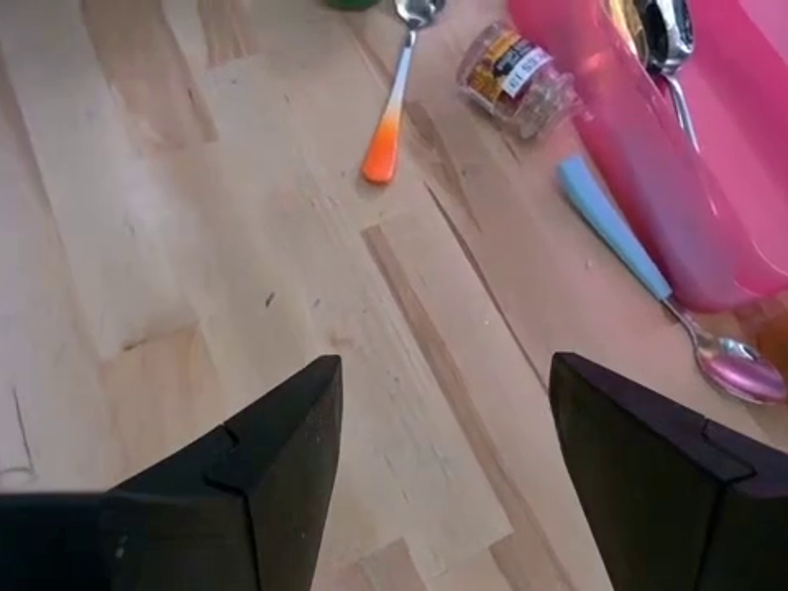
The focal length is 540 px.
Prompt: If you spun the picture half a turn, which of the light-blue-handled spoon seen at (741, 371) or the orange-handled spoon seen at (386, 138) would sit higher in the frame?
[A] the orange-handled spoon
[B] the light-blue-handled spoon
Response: [B] the light-blue-handled spoon

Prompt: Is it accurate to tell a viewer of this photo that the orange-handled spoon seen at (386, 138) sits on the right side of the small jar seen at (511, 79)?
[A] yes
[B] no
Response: [B] no

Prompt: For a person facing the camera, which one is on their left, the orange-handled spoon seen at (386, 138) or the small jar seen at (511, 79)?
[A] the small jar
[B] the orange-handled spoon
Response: [A] the small jar

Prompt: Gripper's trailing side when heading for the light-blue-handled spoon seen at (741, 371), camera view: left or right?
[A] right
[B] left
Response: [B] left

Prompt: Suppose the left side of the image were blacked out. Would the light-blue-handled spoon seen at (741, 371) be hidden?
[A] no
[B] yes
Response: [A] no

